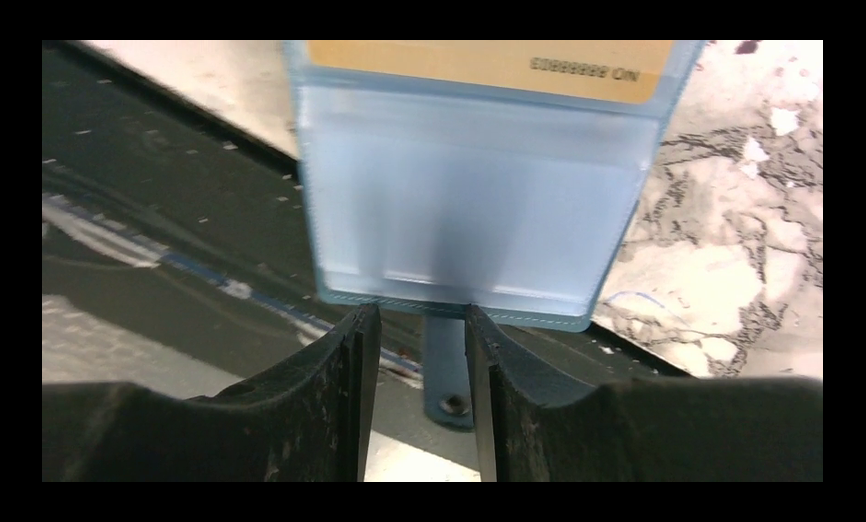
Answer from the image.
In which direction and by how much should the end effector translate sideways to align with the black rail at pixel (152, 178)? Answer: From here, 9.5 cm left.
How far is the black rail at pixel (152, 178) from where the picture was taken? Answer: Roughly 14.0 cm from the viewpoint.
